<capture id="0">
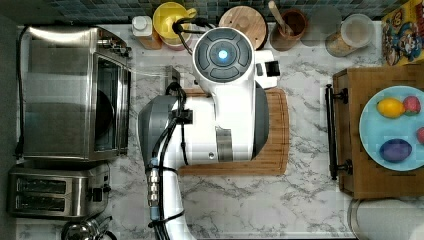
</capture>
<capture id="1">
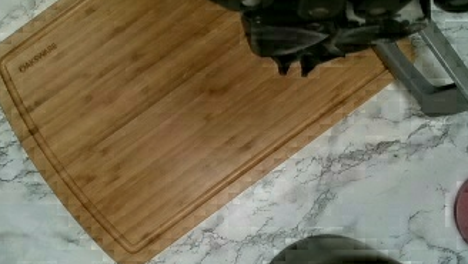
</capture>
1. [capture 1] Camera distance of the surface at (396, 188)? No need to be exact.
Approx. 494 mm
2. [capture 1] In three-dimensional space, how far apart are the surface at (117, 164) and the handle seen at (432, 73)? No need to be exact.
Approx. 364 mm
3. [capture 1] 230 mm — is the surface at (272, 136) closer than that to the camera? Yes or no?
No
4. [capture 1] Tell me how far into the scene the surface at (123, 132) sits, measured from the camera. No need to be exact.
Approx. 474 mm
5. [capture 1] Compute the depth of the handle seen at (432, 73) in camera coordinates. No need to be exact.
Approx. 505 mm
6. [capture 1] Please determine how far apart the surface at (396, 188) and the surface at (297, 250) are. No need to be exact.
Approx. 133 mm
